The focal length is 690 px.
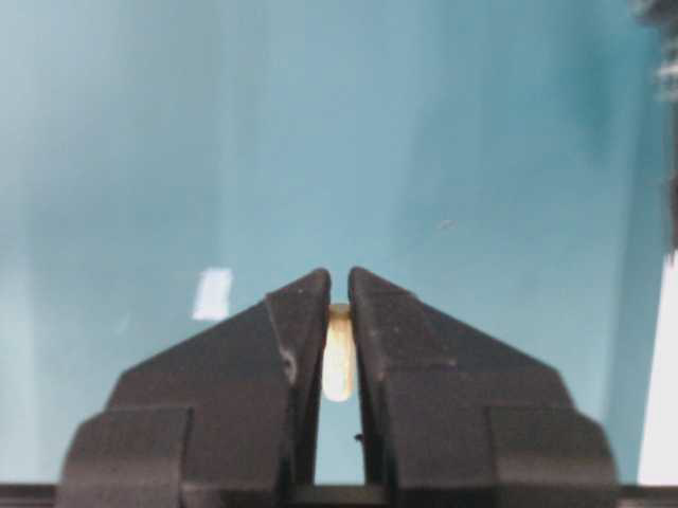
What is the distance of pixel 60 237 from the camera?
0.768ft

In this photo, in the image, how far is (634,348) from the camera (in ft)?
0.829

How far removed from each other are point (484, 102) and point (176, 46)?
10.5 cm

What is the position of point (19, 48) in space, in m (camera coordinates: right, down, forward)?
(-0.103, -0.070, 0.224)

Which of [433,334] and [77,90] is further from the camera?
[77,90]

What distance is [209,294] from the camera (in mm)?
240

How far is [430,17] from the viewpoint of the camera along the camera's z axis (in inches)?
9.07

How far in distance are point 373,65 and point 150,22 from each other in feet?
0.245

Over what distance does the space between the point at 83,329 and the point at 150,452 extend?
18.3cm

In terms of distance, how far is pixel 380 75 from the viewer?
0.764 ft

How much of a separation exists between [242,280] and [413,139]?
77mm

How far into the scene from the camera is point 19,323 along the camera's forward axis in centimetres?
23.8

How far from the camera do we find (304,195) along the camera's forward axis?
23.8 centimetres

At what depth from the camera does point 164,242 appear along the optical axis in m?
0.237

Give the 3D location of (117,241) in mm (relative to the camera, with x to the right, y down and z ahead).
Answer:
(-74, -7, 236)

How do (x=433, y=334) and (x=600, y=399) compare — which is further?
(x=600, y=399)

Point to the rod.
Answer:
(337, 361)
